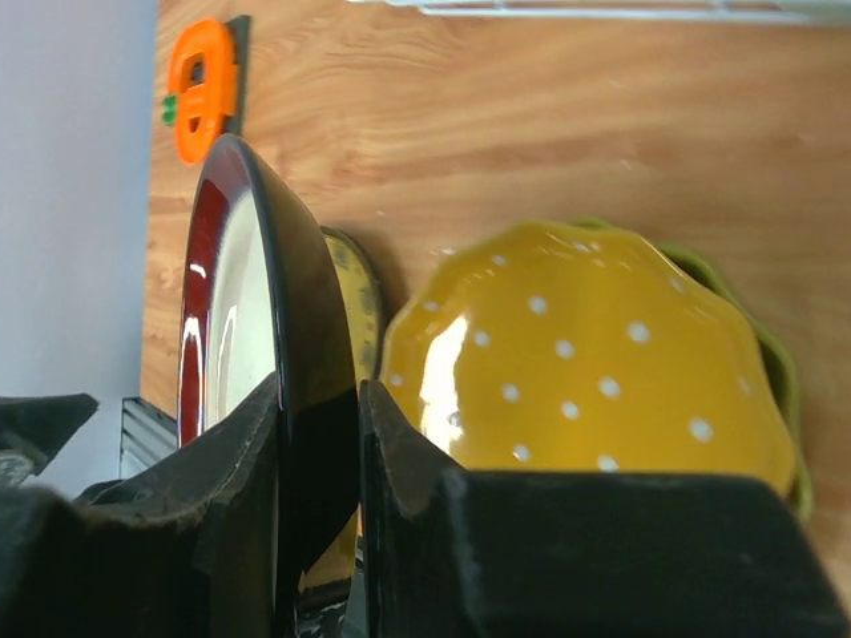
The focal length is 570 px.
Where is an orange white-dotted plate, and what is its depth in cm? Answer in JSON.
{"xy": [575, 362], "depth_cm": 26.2}
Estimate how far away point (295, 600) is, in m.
0.11
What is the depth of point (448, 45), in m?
0.36
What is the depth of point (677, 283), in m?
0.22
